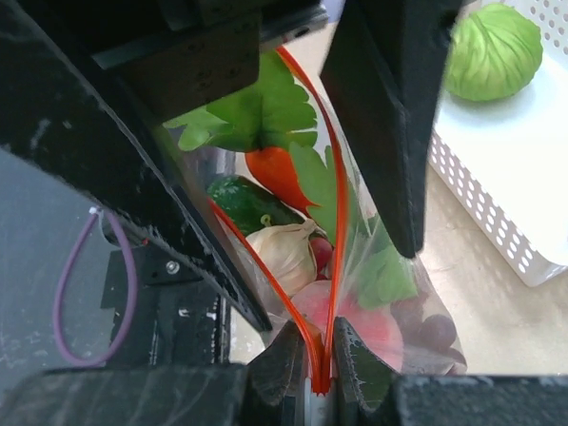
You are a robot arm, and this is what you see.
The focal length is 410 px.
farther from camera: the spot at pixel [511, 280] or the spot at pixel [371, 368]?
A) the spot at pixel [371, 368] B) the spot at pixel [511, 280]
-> B
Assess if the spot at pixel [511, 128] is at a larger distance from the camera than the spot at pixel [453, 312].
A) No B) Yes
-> B
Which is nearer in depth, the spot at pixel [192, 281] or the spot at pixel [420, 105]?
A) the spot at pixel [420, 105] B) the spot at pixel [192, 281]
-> A
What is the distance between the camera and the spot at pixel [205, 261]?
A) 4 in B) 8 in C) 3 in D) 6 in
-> A
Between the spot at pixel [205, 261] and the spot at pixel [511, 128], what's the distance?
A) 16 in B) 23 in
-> A
